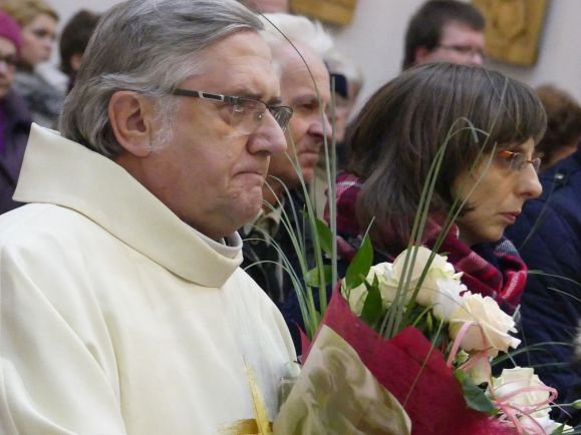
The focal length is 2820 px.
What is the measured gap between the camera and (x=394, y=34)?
55.1 ft

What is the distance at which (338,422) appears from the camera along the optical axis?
5078 mm

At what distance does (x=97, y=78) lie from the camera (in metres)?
5.74

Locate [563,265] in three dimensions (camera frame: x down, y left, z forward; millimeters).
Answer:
(137, -783, 8101)

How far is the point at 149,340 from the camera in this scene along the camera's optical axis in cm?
520

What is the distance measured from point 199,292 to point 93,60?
53 centimetres

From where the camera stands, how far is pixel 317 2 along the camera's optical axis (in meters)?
15.9

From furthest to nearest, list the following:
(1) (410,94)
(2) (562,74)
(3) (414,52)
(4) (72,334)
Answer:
1. (2) (562,74)
2. (3) (414,52)
3. (1) (410,94)
4. (4) (72,334)

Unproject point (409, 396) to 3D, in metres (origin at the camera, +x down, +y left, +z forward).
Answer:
(0.32, -0.22, 5.12)

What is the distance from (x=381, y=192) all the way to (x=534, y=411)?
5.26 ft

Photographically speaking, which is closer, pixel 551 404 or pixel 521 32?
pixel 551 404

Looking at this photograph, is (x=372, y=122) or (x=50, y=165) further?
(x=372, y=122)

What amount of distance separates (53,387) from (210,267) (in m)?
0.97

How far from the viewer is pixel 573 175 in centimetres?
864

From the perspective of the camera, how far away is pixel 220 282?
19.0 feet

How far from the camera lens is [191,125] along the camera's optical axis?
5.66 metres

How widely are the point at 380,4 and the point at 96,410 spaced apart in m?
12.1

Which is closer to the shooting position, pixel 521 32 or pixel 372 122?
pixel 372 122

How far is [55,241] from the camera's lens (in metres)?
5.13

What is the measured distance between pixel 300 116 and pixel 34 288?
366 cm

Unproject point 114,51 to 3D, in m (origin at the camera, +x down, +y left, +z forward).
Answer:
(-0.34, 0.36, 5.72)

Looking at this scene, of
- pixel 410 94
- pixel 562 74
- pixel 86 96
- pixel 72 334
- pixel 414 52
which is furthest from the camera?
pixel 562 74

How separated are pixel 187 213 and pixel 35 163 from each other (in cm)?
36
